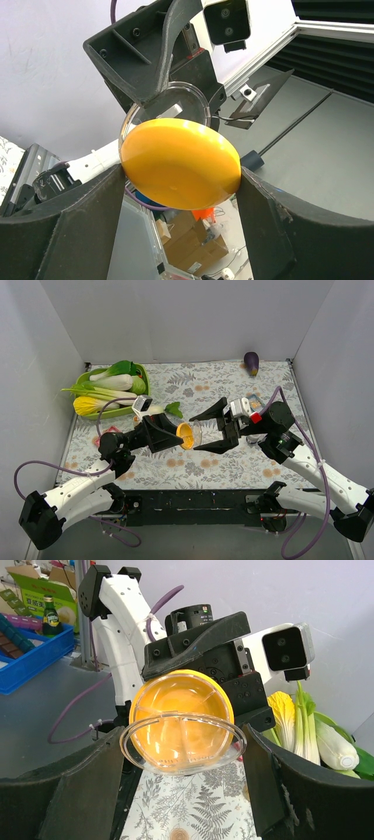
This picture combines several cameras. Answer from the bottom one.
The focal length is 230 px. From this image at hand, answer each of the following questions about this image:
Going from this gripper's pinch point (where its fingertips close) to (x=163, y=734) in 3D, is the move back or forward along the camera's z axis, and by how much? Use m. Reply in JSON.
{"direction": "forward", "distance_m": 0.019}

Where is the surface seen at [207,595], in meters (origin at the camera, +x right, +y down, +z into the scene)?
(0.058, -0.301, 0.644)

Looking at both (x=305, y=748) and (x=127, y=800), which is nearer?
(x=127, y=800)

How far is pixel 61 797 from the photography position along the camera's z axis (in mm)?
69

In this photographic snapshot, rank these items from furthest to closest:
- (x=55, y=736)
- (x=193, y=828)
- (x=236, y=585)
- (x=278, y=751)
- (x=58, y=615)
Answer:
(x=58, y=615) > (x=236, y=585) > (x=55, y=736) > (x=193, y=828) > (x=278, y=751)

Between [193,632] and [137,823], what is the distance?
0.412 m

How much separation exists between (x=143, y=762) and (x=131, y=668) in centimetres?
36.8

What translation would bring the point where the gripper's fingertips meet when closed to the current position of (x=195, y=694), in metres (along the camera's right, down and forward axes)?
(0.007, -0.025, 0.020)

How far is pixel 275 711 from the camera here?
680mm

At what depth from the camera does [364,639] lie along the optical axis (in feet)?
2.175

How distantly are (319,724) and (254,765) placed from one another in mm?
615

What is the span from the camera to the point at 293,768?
0.264ft

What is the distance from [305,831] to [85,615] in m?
0.522

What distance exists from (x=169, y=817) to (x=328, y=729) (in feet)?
1.498

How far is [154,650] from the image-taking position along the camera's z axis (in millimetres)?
216

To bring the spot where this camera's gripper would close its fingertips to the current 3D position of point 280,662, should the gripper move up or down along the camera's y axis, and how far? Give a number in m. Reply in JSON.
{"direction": "up", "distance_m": 0.062}

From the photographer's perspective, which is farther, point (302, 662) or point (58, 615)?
point (58, 615)

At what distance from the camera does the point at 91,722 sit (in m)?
0.630

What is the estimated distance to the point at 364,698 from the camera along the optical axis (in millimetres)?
784

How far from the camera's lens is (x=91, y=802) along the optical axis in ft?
0.296

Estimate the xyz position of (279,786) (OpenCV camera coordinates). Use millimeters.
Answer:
(35, 32, 88)

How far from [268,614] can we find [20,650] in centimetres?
75.1

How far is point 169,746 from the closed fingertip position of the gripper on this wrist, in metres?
0.026

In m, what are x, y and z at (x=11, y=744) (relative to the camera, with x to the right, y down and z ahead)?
(-0.408, 0.098, 0.528)

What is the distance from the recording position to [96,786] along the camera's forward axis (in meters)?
0.094

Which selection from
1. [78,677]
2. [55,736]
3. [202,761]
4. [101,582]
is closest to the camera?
[202,761]

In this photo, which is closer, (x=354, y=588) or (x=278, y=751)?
(x=278, y=751)
